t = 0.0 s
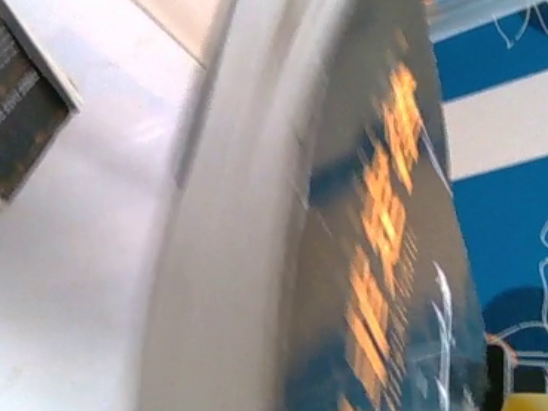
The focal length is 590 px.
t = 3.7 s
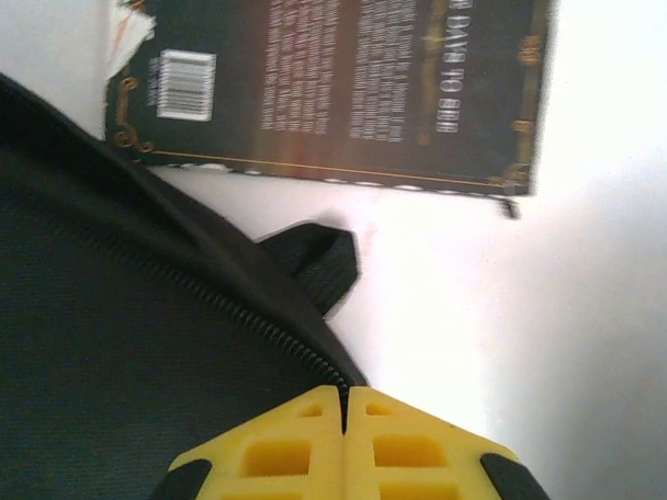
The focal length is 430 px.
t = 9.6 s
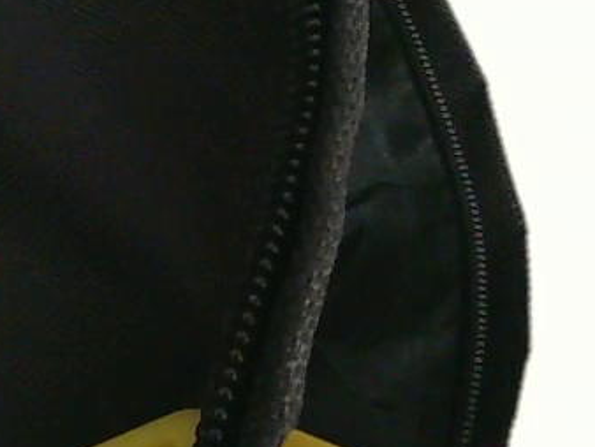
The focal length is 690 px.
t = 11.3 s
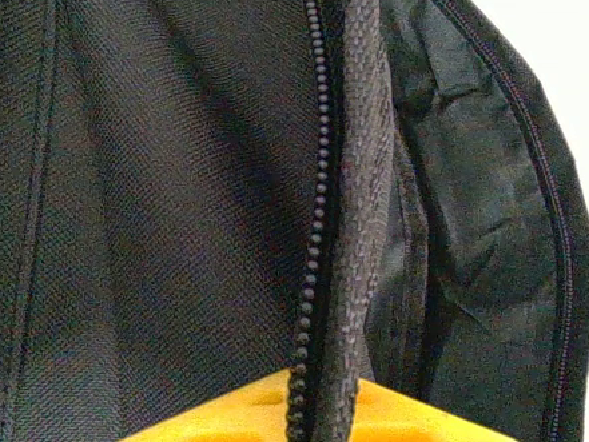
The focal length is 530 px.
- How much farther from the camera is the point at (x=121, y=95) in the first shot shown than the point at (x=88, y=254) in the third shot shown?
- 46.1 centimetres
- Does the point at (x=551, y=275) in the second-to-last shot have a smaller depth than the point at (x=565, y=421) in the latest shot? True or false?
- false
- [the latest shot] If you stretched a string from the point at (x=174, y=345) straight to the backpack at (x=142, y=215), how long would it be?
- 3.4 centimetres
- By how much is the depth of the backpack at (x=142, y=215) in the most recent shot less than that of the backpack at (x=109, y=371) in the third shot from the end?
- 3.1 centimetres
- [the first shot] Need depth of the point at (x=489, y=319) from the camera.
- 72.1 centimetres
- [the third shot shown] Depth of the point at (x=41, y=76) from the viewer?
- 13.2 centimetres
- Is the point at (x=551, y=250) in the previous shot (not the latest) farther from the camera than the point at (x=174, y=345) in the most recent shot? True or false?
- true
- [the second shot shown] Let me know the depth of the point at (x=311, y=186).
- 21.4 centimetres
